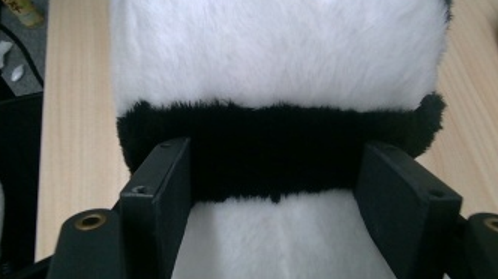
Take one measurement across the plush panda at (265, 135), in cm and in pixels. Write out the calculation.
Actual span ≈ 9.8 cm
Opposite edges: (119, 135), (434, 135)
Span in the image = 434 − 119 = 315 px
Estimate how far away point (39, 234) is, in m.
0.202
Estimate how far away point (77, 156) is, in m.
0.221
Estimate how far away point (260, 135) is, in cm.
9.4
